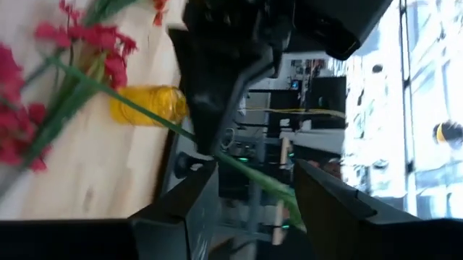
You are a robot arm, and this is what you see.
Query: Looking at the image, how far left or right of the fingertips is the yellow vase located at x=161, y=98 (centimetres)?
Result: 11.8 cm left
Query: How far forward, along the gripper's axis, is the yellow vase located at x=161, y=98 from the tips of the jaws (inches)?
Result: approx. 9.4 in
